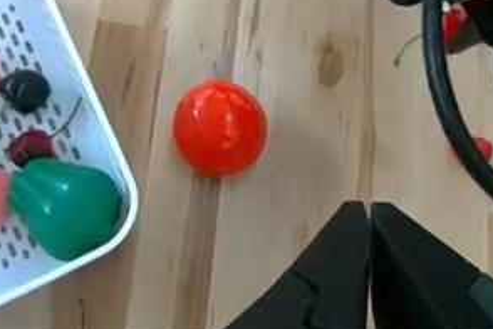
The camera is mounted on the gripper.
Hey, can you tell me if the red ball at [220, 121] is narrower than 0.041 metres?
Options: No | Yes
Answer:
No
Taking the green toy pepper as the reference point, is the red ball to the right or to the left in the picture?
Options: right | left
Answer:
right
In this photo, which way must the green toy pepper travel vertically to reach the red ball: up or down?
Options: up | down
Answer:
up
